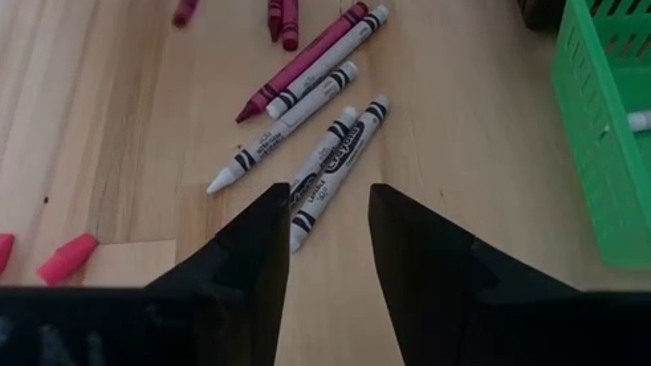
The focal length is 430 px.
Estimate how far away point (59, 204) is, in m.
0.21
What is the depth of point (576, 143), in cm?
17.0
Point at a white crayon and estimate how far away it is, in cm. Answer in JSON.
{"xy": [340, 78], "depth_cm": 20.9}
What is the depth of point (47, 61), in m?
0.25
